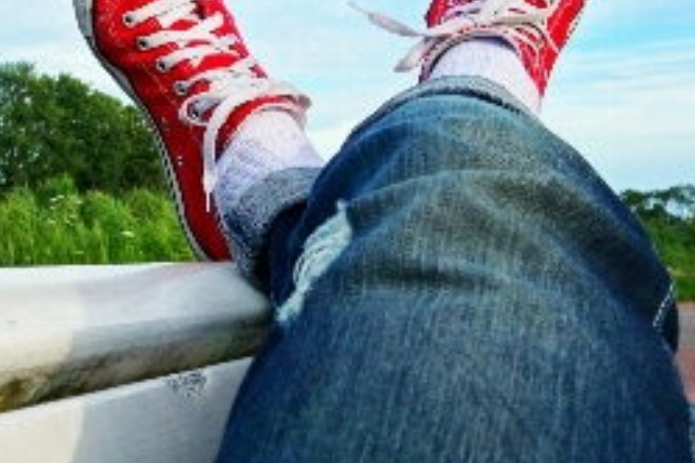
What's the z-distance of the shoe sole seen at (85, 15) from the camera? I'd estimate 1.281 meters.
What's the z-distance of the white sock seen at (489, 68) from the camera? I'd estimate 1.159 meters.
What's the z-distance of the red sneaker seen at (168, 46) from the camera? I'd estimate 1.245 meters.
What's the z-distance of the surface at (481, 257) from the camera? I'd estimate 0.728 meters.
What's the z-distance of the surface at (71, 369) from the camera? I'd estimate 0.750 meters.
